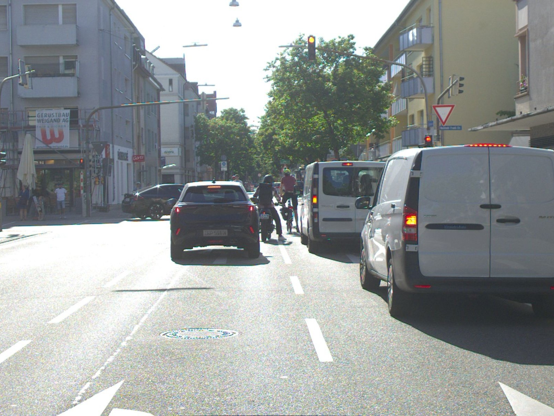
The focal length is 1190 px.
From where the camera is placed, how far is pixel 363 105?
74971 millimetres

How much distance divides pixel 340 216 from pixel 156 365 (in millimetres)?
15175

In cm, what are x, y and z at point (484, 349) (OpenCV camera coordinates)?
(187, 126, 1069)

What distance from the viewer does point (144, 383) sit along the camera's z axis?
29.1 feet

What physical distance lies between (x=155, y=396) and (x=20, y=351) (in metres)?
2.77

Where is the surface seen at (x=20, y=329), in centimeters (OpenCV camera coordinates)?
(-269, 127, 1240)

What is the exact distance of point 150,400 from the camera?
8182 millimetres

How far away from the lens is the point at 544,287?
12056mm

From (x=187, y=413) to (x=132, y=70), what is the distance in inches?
2739

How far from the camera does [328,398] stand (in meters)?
8.31

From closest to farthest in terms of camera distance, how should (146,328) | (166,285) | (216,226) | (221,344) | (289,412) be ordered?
(289,412) → (221,344) → (146,328) → (166,285) → (216,226)

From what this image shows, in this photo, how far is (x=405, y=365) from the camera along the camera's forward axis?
9780 mm

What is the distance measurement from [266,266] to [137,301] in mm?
5971

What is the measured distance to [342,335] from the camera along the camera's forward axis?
11.6 meters

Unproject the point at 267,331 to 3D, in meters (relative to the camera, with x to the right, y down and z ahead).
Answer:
(-0.09, 1.23, 11.91)

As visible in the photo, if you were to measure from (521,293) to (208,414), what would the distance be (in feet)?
17.5

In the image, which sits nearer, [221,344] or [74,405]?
[74,405]

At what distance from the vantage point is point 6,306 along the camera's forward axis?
1491 centimetres

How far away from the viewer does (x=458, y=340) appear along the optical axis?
37.1 feet

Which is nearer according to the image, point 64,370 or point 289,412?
point 289,412

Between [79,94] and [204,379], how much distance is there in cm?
5634

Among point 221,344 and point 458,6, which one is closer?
point 221,344

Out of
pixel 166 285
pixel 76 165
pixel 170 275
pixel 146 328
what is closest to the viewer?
pixel 146 328
